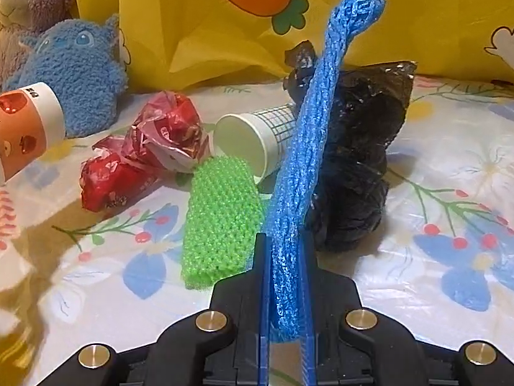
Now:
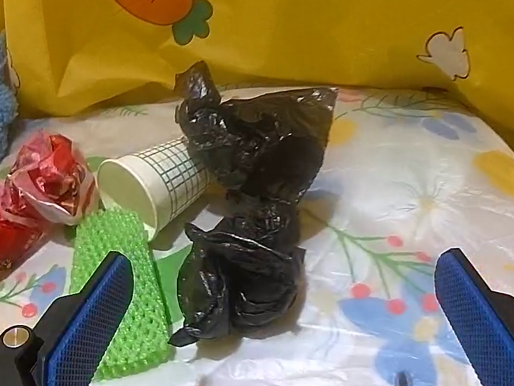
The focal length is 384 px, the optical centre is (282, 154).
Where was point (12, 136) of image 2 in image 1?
[121, 107]
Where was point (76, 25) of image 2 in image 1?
[186, 12]
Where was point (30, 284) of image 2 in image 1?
[144, 218]
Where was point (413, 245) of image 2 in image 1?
[476, 198]
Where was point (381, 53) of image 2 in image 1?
[454, 44]
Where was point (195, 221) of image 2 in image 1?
hidden
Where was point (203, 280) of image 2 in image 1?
hidden
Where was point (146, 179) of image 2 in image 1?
[261, 130]
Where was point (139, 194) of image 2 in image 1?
[254, 142]
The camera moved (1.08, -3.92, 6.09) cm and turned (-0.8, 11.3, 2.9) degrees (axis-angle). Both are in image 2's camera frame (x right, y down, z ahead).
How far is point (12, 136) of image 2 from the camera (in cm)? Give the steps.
Match in image 1: (121, 107)
Lens distortion: too large to triangulate
Estimated depth ≈ 41.5 cm
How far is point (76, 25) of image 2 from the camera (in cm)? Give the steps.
Match in image 1: (186, 12)
Lens distortion: too large to triangulate
Estimated depth ≈ 39.8 cm
